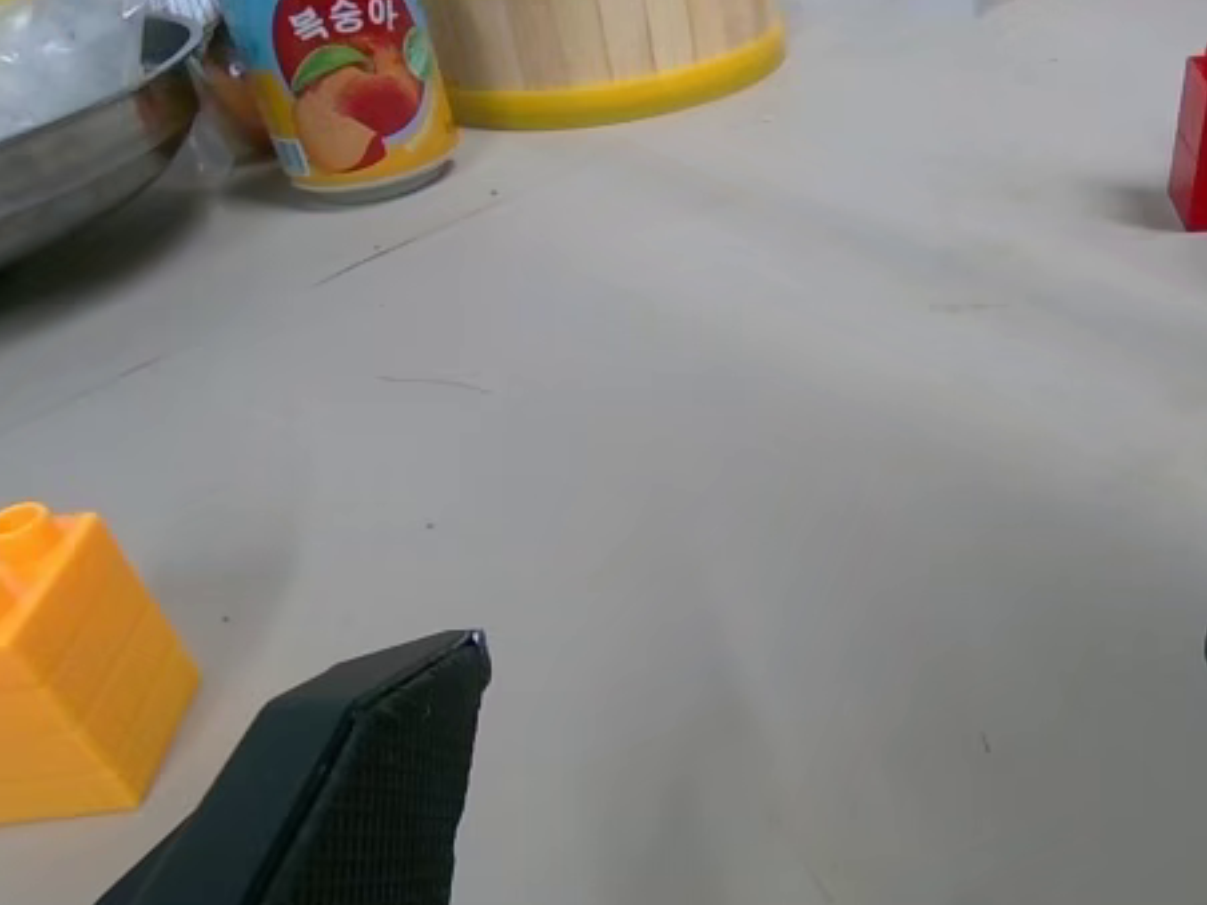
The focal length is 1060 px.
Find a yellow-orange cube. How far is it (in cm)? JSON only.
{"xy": [25, 666], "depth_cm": 14.5}
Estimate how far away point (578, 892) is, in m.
0.142
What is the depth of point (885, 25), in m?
0.484
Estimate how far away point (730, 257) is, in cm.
30.1
